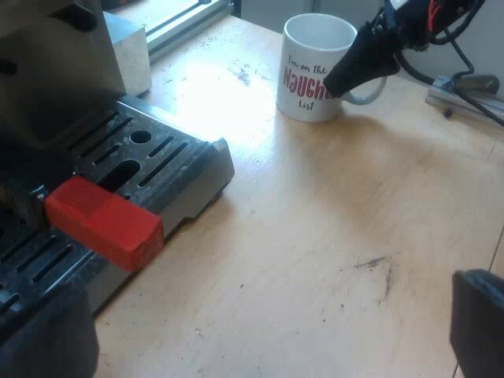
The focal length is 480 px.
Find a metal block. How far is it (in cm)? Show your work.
Location: (130, 51)
Edges: (123, 17), (143, 93)
Size in pixels = sqrt((143 - 123)^2 + (93 - 17)^2) = 79 px
Actual size: about 8.4 cm
Depth = focal length * actual size / size in pixels = 480 * 8.4 / 79 = 51.0 cm
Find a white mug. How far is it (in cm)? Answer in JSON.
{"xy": [313, 69], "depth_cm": 50.9}
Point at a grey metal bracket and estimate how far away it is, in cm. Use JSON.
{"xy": [444, 98], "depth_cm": 58.6}
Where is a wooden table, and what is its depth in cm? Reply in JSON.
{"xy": [315, 236], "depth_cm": 43.7}
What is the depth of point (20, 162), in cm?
20.4
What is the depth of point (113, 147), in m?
0.418
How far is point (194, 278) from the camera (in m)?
0.397
